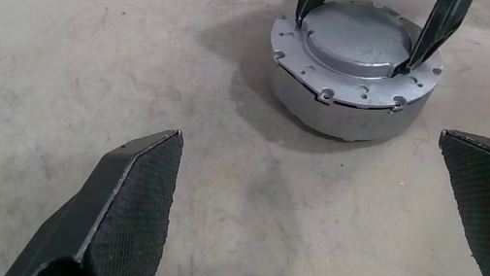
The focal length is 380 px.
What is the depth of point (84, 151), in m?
0.188
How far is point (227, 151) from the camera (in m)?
0.195
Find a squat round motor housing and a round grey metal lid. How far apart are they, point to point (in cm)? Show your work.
Squat round motor housing: pixel (338, 60), depth ≈ 19.0 cm
Round grey metal lid: pixel (359, 40), depth ≈ 20.1 cm
Difference across the image ≈ 1.8 cm
Depth difference = 20.1 − 19.0 = 1.1 cm
Straight-line distance = √(difference across the image² + depth difference²) = √(1.8² + 1.1²) = 2.1 cm
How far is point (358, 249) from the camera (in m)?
0.167
